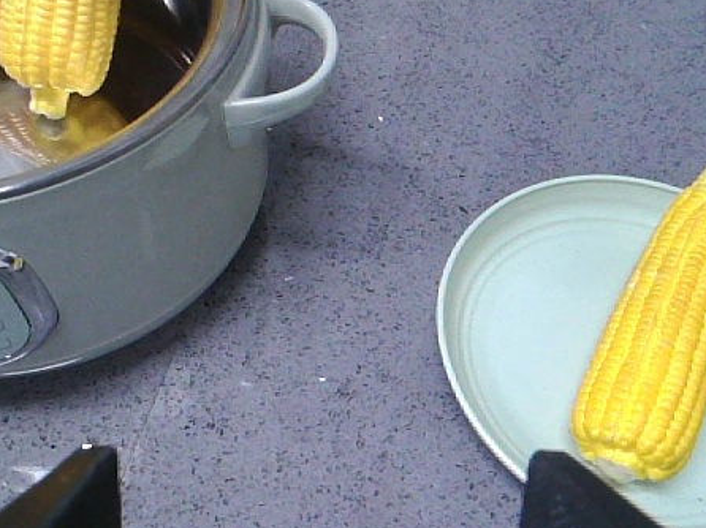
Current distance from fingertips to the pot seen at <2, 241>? roughly 0.190 m
